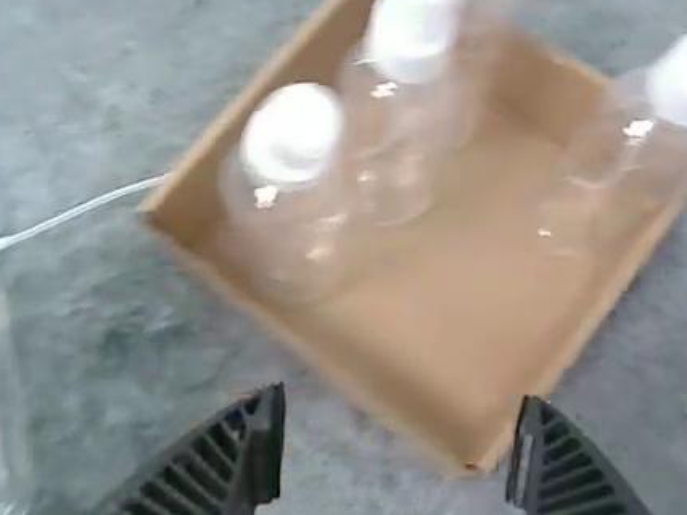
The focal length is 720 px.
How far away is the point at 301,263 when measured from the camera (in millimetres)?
311

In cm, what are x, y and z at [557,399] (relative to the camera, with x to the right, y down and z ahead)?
(8.9, 5.9, 29.8)

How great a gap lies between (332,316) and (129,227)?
0.096 metres

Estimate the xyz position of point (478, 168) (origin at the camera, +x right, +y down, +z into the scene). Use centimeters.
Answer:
(6.1, -4.0, 33.0)

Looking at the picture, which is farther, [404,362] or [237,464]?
[404,362]

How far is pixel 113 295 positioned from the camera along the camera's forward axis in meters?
0.307

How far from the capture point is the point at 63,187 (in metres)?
0.323

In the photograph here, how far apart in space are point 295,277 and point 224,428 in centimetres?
19.5

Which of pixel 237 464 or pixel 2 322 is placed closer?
pixel 237 464

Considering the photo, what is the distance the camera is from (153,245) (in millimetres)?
315

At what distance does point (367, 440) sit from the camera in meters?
0.290

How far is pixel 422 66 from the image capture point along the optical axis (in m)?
0.222

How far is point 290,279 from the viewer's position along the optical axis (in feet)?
1.019

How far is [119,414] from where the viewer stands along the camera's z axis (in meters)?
0.292

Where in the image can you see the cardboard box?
(312, 346)

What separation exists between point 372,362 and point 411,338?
0.77 inches

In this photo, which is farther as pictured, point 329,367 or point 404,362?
point 404,362

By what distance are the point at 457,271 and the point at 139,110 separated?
6.37 inches
